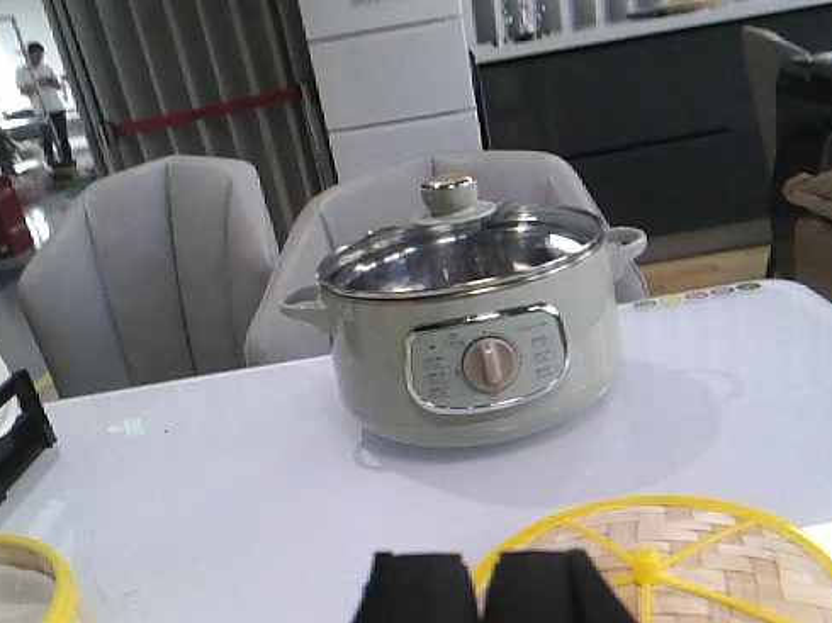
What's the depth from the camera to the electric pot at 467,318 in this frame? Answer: about 59.4 centimeters
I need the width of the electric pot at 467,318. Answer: about 25.2 centimeters
